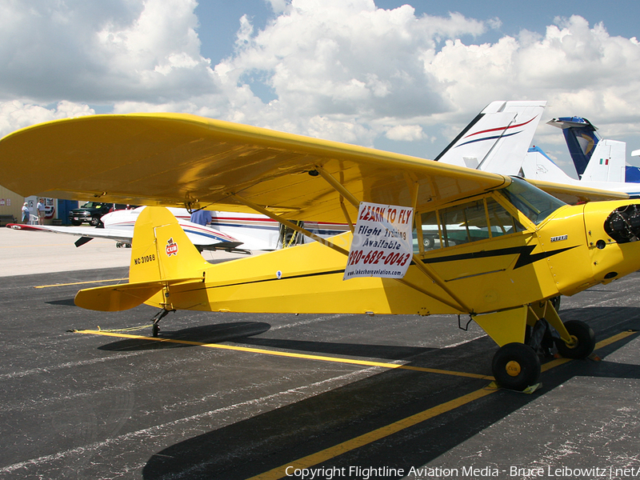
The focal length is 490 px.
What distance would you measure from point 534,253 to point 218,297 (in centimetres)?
418

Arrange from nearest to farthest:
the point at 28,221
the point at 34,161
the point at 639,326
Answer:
the point at 34,161 → the point at 639,326 → the point at 28,221

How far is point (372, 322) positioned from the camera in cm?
827

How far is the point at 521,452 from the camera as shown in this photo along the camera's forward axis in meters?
3.41

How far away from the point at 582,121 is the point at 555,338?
100ft

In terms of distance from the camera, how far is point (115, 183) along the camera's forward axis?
3.97 meters

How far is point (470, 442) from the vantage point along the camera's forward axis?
3.59 m

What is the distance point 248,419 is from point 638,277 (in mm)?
12361

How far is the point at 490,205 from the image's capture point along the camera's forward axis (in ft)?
16.9

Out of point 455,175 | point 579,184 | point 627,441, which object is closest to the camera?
point 627,441

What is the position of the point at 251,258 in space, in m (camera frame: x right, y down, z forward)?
(-0.92, 0.25, 6.60)

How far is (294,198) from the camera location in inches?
214

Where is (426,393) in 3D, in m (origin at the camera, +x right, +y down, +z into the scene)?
(1.03, 1.49, 4.71)

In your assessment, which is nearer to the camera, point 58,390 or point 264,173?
point 264,173

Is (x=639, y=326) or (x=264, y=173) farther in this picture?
(x=639, y=326)

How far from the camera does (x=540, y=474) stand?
3109 mm

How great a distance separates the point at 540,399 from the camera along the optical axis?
14.5 ft

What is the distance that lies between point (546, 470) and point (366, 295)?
289 centimetres

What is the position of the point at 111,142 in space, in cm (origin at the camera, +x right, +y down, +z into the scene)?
(-121, -57, 289)

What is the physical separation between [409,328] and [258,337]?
7.76 feet

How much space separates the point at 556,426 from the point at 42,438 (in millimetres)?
4083

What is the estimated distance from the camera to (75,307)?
390 inches

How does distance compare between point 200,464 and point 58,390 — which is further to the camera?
point 58,390
